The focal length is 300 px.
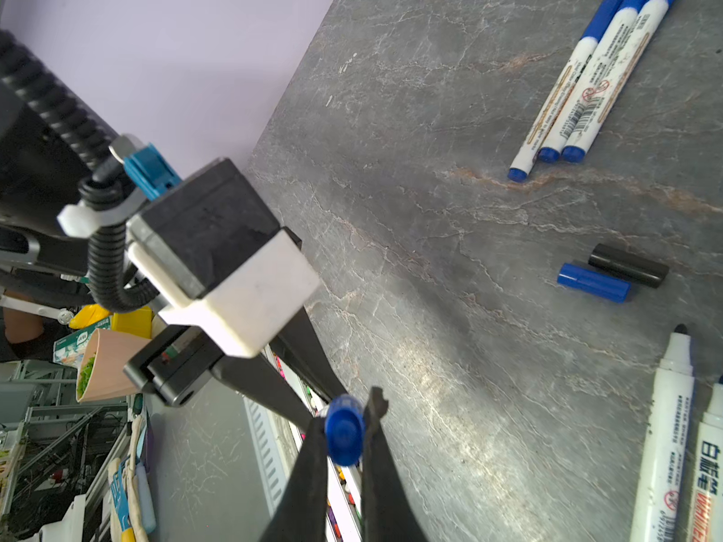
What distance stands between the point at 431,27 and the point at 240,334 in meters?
0.405

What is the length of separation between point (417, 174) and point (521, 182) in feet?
0.328

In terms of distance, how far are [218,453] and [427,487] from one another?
0.332 meters

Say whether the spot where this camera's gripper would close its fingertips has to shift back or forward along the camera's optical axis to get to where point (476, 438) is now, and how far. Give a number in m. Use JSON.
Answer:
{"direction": "forward", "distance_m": 0.135}

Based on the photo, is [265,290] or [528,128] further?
[528,128]

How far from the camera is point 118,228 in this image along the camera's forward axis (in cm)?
9.3

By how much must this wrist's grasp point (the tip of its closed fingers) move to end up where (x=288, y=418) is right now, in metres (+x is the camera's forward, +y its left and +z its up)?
(0.049, 0.027, -0.018)

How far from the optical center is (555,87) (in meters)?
0.235

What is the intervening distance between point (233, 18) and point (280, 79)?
116mm

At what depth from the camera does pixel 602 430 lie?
0.190 m

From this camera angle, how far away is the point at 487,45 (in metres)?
0.296

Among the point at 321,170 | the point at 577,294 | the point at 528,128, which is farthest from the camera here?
the point at 321,170

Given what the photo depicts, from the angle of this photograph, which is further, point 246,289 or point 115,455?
point 115,455

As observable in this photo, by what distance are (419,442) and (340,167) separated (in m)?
0.307

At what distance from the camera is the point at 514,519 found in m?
0.207

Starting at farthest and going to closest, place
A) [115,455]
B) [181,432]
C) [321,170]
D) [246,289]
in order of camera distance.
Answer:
[115,455] → [181,432] → [321,170] → [246,289]

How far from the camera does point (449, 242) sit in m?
0.277

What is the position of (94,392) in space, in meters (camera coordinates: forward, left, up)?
(0.555, 0.514, -0.218)

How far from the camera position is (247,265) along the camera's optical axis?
0.081 m

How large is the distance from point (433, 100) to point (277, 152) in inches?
11.93

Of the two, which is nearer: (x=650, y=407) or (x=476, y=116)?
(x=650, y=407)

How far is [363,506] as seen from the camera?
2.50 inches

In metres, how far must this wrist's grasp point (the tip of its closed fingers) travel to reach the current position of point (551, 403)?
0.174

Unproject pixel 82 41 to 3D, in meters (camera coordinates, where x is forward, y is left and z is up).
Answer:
(0.429, 0.432, 0.332)

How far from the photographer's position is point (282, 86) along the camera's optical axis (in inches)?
23.09

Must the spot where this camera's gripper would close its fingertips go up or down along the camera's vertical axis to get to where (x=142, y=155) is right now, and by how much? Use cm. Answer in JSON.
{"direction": "up", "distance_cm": 7.8}

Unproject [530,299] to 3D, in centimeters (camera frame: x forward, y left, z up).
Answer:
(22.8, -12.0, -1.9)
